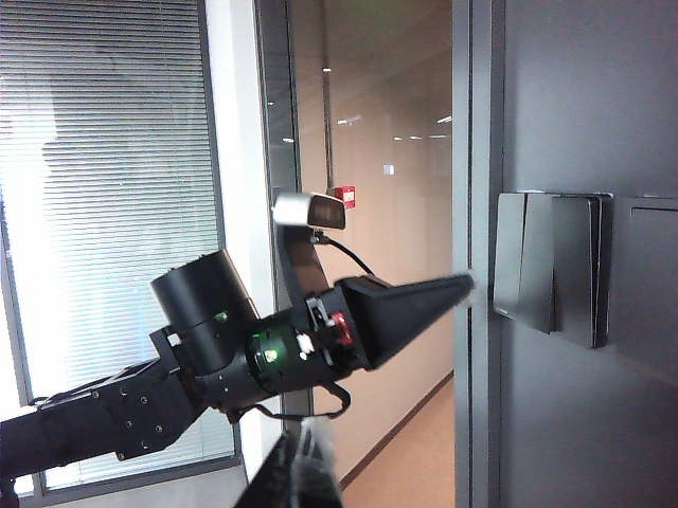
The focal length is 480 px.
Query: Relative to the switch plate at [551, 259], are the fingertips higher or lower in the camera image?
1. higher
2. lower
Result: 2
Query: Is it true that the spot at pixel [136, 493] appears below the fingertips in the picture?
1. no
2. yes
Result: 2
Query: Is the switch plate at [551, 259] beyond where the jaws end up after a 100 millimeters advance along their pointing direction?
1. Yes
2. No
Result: 1
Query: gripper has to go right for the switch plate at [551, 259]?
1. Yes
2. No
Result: 1
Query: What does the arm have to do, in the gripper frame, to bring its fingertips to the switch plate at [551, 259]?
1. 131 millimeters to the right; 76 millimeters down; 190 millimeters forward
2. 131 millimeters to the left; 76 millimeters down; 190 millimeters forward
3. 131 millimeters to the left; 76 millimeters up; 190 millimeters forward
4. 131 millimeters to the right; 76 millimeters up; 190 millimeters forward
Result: 1
